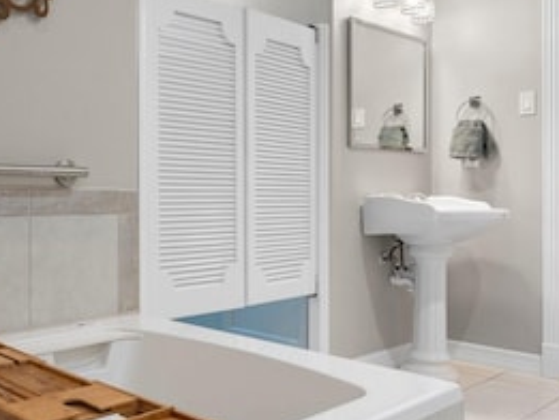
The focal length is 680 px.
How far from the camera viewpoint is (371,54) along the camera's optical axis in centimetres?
333

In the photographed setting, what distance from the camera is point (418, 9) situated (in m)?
3.51

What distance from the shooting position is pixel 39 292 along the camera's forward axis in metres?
1.83

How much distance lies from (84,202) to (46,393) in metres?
0.86

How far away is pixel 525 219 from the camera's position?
3.59m

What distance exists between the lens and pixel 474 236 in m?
3.50

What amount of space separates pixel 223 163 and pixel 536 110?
67.5 inches

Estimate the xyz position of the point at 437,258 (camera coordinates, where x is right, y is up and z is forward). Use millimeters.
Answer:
(694, -218, 3313)

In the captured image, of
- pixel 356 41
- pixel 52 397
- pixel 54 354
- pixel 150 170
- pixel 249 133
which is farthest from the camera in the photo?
pixel 356 41

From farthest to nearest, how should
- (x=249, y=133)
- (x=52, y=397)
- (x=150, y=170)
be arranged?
1. (x=249, y=133)
2. (x=150, y=170)
3. (x=52, y=397)

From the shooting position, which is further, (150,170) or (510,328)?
(510,328)

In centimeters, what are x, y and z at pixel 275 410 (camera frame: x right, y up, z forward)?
(-2, -47, 162)

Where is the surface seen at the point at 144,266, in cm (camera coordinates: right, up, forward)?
(-46, -19, 226)

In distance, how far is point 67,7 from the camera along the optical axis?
1931mm

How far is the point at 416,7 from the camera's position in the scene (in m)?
3.49

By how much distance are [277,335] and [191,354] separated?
143cm

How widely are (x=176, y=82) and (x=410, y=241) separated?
56.4 inches

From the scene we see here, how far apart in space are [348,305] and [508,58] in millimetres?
1461

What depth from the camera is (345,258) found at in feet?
10.6

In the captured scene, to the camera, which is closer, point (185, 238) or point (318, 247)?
point (185, 238)

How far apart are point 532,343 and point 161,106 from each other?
2.24 m

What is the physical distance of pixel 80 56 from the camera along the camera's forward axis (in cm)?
198

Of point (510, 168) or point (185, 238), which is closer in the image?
point (185, 238)
